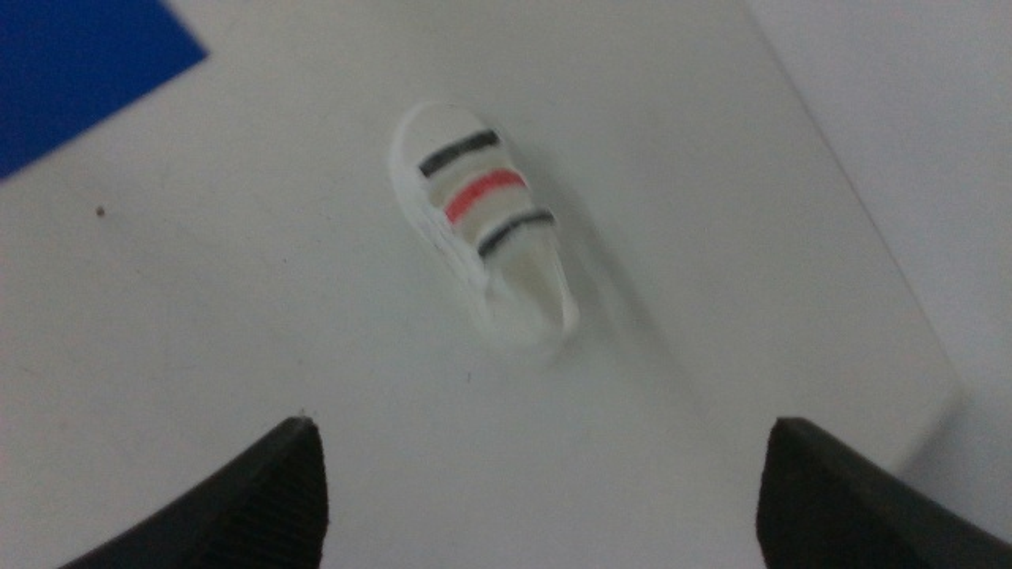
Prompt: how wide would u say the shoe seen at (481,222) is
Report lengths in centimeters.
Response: 4.9cm.

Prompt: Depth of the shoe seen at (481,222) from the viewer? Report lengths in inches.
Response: 12.1in.

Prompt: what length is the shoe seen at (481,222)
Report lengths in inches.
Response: 5.0in.

